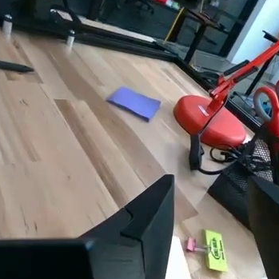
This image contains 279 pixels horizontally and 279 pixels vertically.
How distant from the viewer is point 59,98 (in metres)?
0.384

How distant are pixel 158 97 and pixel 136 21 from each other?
3.085 meters

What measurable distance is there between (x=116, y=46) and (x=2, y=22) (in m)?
0.230

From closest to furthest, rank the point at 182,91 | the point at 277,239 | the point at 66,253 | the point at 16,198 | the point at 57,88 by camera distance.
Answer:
the point at 66,253 → the point at 277,239 → the point at 16,198 → the point at 57,88 → the point at 182,91

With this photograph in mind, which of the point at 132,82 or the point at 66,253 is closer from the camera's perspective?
the point at 66,253

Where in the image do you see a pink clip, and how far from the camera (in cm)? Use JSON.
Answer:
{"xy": [190, 244], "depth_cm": 25.2}

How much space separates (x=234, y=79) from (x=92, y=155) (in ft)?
0.988

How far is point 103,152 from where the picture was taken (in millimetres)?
326

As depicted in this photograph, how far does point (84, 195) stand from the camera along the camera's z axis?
0.265 meters

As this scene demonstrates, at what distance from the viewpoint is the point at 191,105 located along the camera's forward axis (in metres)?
0.476

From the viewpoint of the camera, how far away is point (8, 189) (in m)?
0.244

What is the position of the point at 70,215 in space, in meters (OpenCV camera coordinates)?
(-0.059, 0.066, 0.241)

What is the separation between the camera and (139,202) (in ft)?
0.257

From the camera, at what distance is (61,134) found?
0.325 meters

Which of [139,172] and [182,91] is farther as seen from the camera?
[182,91]

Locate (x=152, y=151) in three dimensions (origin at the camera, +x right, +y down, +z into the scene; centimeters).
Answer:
(1.9, 1.7, 36.3)

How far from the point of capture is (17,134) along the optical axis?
30.1 cm

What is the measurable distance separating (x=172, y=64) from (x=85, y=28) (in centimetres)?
25.0
